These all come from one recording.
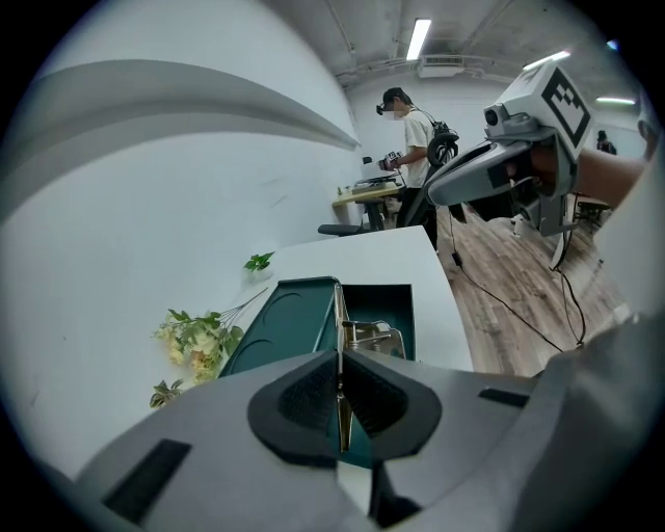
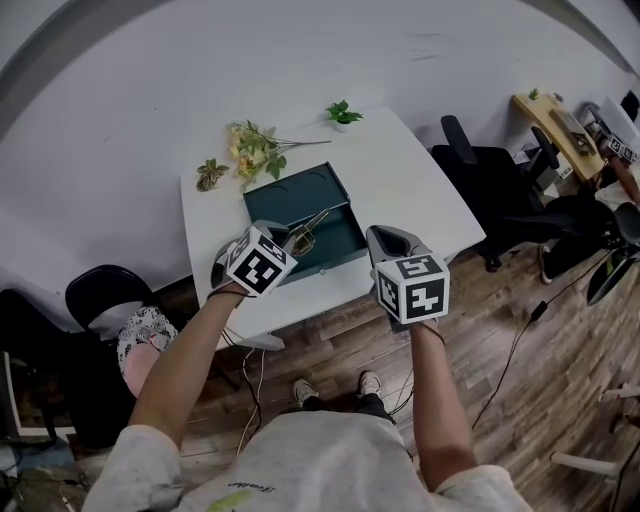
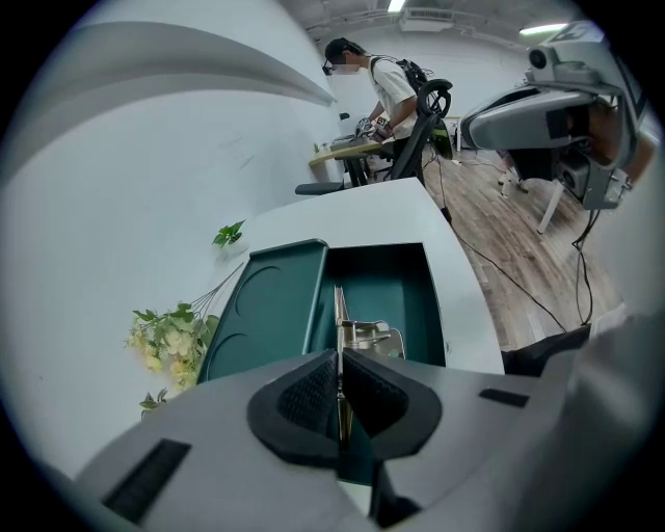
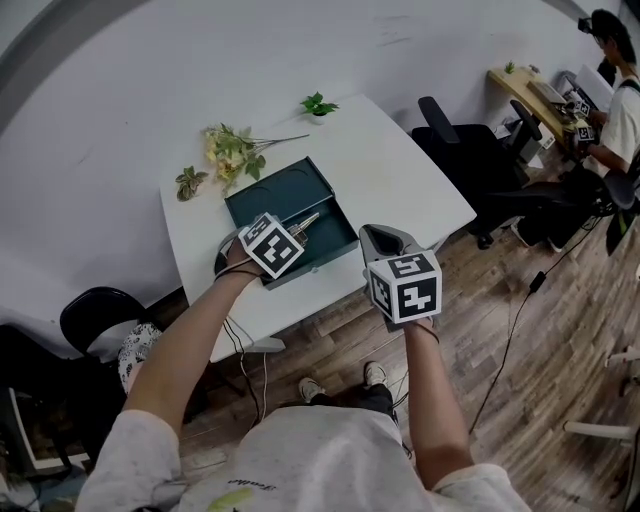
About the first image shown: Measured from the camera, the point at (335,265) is 47 centimeters away.
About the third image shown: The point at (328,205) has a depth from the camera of 45 centimeters.
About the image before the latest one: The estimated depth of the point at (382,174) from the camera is 226 centimeters.
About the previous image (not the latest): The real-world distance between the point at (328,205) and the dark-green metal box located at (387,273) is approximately 31 centimeters.
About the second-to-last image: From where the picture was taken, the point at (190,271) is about 33 centimeters away.
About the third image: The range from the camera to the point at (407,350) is 16 centimeters.
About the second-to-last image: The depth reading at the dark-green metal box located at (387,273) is 22 centimeters.
